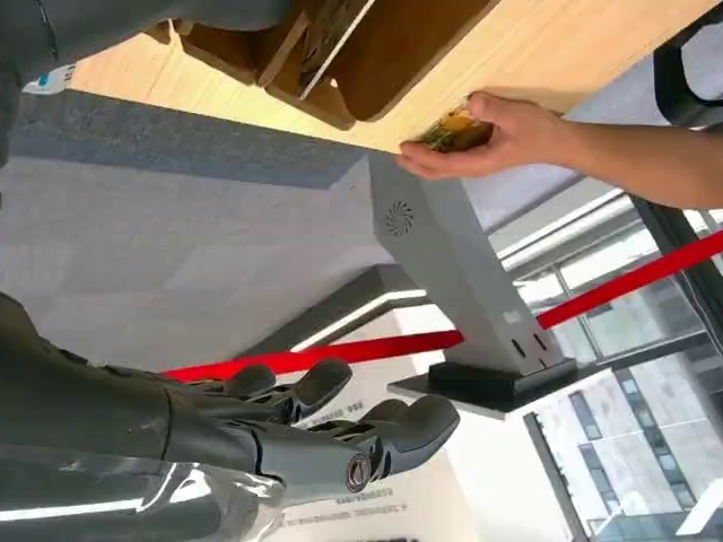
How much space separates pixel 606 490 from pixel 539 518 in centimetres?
87.5

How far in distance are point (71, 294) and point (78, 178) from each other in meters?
0.973

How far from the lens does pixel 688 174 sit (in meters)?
0.492

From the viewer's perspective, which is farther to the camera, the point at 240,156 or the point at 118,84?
the point at 240,156

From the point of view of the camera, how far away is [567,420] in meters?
4.004

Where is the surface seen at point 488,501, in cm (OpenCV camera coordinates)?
(78.6, 144.1, 309.3)

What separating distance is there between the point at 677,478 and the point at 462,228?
134.73 inches

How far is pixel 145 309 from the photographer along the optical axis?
2.726m

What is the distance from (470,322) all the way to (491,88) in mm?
805

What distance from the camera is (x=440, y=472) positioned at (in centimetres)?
308.7

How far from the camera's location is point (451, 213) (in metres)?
1.281

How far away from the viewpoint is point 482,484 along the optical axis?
3.125 meters

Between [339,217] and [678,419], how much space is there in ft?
9.584

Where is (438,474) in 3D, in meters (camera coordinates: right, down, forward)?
(0.479, 1.280, 3.095)

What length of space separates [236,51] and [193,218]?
6.404ft

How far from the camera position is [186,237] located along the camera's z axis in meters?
2.102

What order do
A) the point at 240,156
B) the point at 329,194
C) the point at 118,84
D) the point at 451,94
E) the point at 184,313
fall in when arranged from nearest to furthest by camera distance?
the point at 118,84
the point at 451,94
the point at 240,156
the point at 329,194
the point at 184,313

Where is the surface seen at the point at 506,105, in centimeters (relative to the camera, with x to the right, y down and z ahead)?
(12.3, -14.1, 42.8)

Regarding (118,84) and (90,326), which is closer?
(118,84)

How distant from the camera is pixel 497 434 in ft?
11.380

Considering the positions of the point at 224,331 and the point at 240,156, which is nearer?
the point at 240,156

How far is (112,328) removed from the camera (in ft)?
9.328

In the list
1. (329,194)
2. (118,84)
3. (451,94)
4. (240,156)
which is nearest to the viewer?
(118,84)
